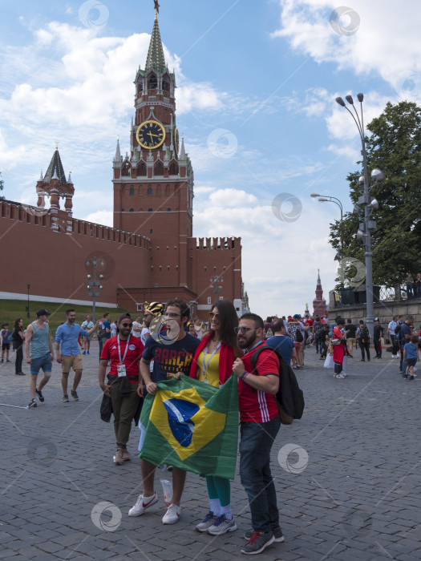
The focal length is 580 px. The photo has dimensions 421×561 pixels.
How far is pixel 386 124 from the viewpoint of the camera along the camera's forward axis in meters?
29.2

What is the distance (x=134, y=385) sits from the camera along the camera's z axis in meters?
5.55

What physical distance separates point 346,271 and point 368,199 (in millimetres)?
9997

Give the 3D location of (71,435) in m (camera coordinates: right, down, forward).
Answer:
(-1.59, 1.78, 6.65)

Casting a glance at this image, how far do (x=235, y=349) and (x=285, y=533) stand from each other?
1.19m

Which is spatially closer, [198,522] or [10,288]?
[198,522]

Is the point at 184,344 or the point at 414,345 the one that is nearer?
the point at 184,344

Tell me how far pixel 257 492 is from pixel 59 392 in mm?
8237

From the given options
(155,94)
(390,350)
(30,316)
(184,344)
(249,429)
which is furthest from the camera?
(155,94)

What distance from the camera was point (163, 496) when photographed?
4461 mm

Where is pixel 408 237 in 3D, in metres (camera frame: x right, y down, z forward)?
(9.11, -1.97, 26.66)

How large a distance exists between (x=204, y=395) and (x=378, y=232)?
26401 millimetres

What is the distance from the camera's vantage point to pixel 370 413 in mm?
8227

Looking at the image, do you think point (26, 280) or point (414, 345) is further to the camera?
point (26, 280)

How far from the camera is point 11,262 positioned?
4788 centimetres

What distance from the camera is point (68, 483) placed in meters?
4.72

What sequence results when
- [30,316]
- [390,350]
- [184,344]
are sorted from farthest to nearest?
[30,316]
[390,350]
[184,344]

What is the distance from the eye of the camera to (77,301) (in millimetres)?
54406

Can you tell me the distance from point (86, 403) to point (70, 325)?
4.21 ft

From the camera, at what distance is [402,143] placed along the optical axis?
28.4 m

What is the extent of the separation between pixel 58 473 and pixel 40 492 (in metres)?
0.57

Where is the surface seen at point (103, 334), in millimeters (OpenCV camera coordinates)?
(-2939, 1491, 15977)

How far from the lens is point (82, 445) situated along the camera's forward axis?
6.16 metres
